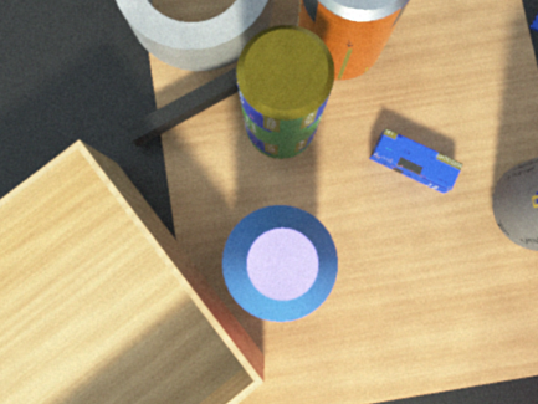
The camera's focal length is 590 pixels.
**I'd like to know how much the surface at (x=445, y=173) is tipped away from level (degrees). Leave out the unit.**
0

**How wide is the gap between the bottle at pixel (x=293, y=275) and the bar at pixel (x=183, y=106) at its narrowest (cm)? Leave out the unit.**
9.5

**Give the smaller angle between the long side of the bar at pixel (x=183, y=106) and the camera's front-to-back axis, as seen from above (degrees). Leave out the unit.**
61

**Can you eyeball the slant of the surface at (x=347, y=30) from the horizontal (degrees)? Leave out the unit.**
90

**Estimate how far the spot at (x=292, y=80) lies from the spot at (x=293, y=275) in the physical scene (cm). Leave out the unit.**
11.3

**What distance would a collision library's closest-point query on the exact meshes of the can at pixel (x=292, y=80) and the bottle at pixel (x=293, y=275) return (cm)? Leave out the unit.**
4.5

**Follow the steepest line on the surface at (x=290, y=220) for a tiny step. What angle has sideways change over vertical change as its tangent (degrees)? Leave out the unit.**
25

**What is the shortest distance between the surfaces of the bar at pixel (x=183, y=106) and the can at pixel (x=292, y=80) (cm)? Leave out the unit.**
1.2

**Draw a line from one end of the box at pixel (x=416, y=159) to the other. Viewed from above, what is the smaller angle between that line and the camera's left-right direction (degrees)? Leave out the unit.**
26

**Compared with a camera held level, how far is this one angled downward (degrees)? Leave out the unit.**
85

